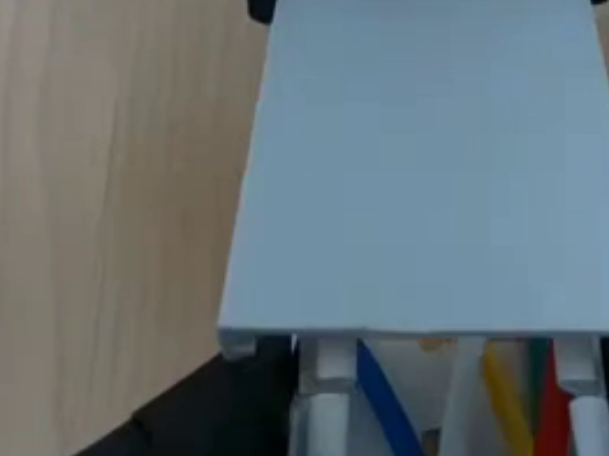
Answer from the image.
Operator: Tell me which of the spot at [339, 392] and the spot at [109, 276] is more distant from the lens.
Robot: The spot at [109, 276].
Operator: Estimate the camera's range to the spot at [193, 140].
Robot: Approx. 6.7 inches.
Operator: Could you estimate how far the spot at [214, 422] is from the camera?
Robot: Approx. 2.9 inches.
